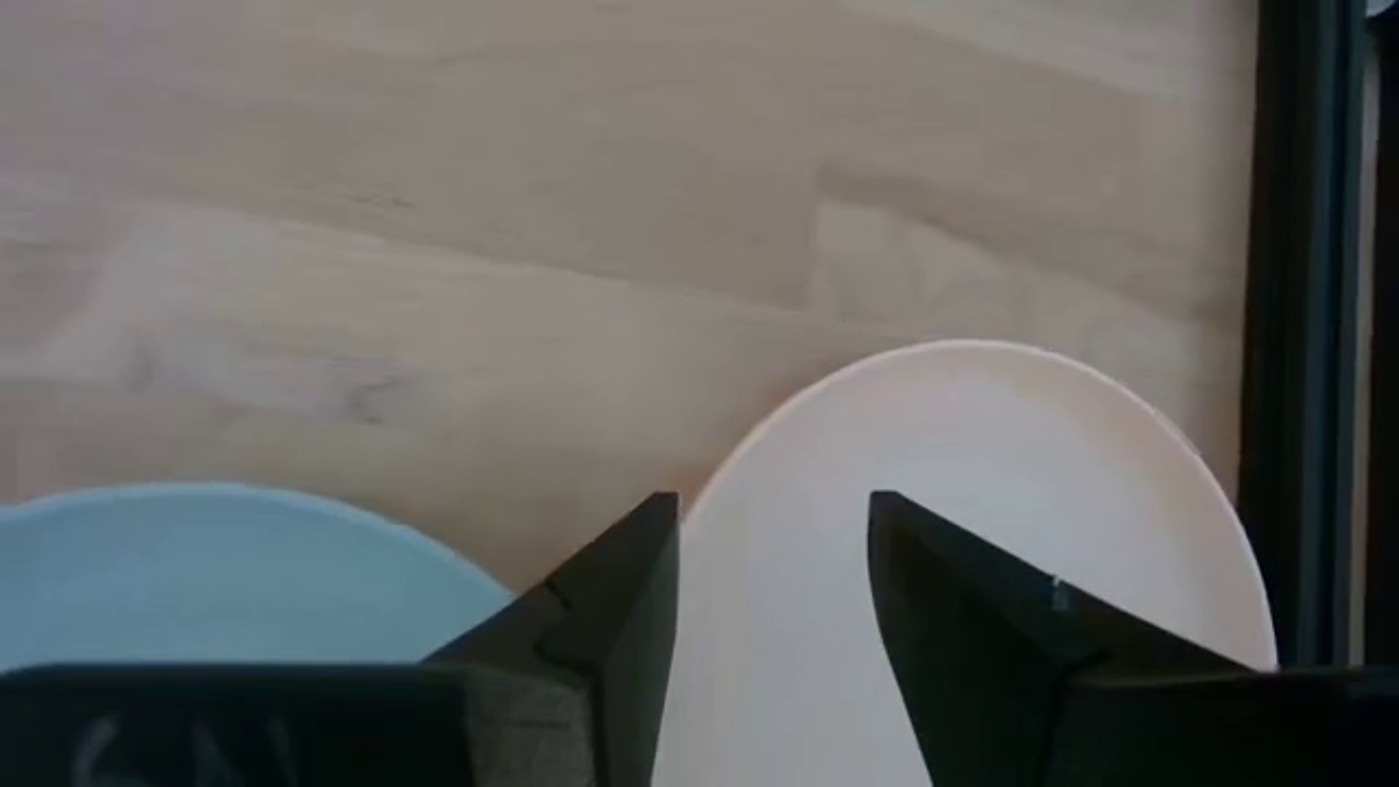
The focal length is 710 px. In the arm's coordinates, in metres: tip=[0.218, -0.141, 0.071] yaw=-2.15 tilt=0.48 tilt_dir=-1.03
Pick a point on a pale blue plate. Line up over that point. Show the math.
Pale blue plate: at (158, 571)
Going straight down, the gripper lands at: (675, 487)
Offset right in the picture: about -0.113 m
Offset up in the picture: about -0.015 m
Picture right, in the arm's axes = (cos(yaw), sin(yaw)) = (cos(-2.15), sin(-2.15)) = (-0.547, -0.837)
Picture up, in the arm's axes = (-sin(yaw), cos(yaw)) = (0.837, -0.547)
Move = offset right * picture right + offset up * picture up = -0.113 * (-0.547, -0.837) + (-0.015) * (0.837, -0.547) = (0.049, 0.103) m
Goal = tip + move = (0.218, -0.141) + (0.049, 0.103) = (0.267, -0.038) m
Length of the move = sqrt(0.049^2 + 0.103^2) = 0.114 m
Lined up already (within 0.02 m)? 0.114 >= 0.02, so no
